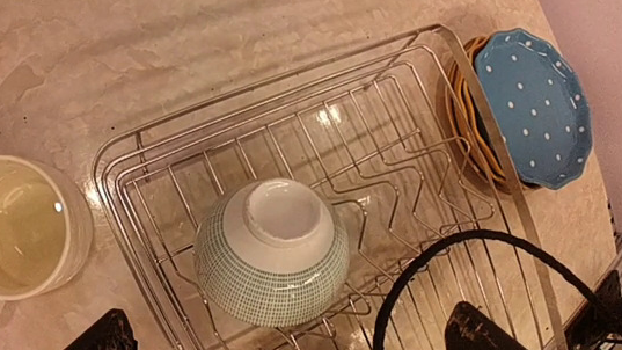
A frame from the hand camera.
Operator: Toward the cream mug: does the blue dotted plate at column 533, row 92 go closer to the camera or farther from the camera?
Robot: closer
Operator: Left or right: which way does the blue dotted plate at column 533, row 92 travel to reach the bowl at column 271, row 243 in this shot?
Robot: left
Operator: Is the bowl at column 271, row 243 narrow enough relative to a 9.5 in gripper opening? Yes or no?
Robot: yes
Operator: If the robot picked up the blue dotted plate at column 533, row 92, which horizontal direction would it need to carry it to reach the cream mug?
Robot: left
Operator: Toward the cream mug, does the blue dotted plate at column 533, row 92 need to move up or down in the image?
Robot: down
